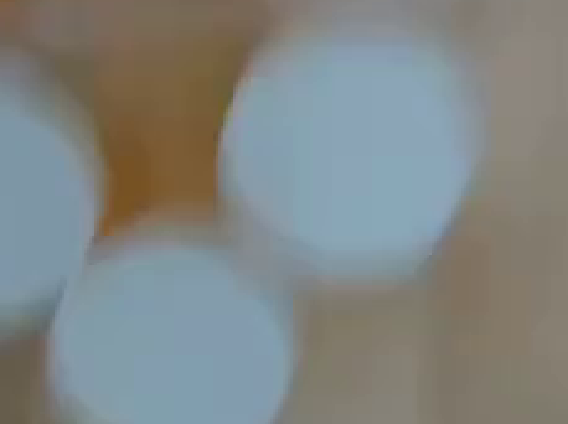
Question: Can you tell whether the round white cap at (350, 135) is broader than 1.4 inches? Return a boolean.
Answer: true

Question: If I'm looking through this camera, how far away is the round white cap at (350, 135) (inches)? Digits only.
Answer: 5.6

